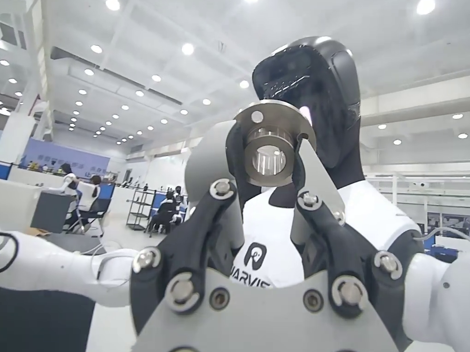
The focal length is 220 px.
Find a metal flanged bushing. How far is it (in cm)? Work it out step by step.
Pixel: (271, 126)
Opposite edges: (269, 100), (286, 184)
Apparent span = sqrt((286 - 269)^2 + (184 - 100)^2) = 86 px
Real span: about 5.3 cm
Distance from the camera = focal length * real span / apparent span = 220 * 5.3 / 86 = 13.6 cm
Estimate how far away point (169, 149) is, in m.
7.228
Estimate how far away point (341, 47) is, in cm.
35.4
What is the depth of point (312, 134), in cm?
13.5
